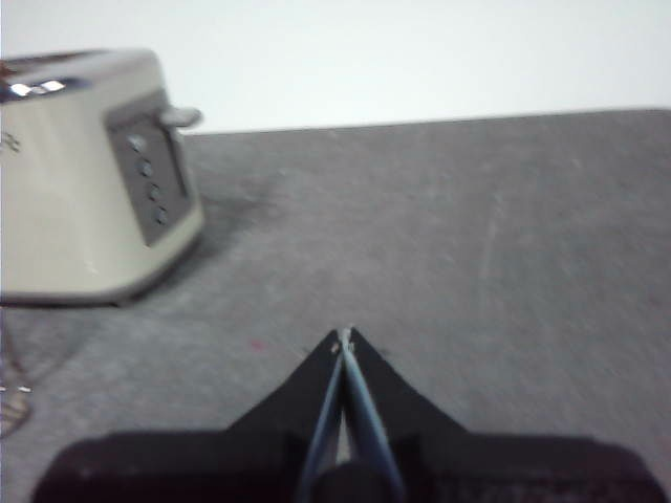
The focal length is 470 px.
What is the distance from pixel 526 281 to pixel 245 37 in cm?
56.9

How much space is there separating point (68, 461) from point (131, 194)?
334mm

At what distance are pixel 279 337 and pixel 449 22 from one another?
0.539 meters

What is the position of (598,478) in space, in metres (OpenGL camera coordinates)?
(0.028, -0.026, -0.053)

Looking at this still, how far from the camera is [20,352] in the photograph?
34.8 centimetres

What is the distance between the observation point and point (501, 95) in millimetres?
703

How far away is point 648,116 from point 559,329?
0.498 m

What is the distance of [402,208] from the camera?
48.9cm

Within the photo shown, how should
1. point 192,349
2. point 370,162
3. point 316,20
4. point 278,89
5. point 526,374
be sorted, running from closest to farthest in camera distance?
point 526,374 → point 192,349 → point 370,162 → point 316,20 → point 278,89

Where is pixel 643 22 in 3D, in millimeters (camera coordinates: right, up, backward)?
(399, 304, -630)

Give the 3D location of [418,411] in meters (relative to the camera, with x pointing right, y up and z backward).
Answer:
(0.014, -0.029, -0.086)

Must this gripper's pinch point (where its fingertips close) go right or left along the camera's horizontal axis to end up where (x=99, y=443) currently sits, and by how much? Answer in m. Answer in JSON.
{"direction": "left", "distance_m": 0.030}

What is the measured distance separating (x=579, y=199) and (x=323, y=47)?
1.428 ft

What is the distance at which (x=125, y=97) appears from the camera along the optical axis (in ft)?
1.130

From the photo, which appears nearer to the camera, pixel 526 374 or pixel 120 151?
pixel 526 374

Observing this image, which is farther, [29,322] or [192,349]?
[29,322]

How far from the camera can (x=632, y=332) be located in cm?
30.2

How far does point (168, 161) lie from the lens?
1.286ft

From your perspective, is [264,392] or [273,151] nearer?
[264,392]

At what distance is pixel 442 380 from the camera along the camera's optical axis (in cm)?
28.3

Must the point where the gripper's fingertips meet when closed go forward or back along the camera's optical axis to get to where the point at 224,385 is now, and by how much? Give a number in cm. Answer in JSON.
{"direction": "forward", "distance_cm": 17.6}

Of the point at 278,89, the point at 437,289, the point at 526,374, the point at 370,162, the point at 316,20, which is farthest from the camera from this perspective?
the point at 278,89

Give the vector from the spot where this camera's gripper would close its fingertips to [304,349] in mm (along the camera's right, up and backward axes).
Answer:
(-28, -38, -196)

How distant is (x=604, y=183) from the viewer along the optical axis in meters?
0.485

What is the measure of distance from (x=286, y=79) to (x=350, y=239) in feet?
1.317

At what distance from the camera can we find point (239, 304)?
14.66 inches

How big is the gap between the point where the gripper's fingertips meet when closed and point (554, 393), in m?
0.192
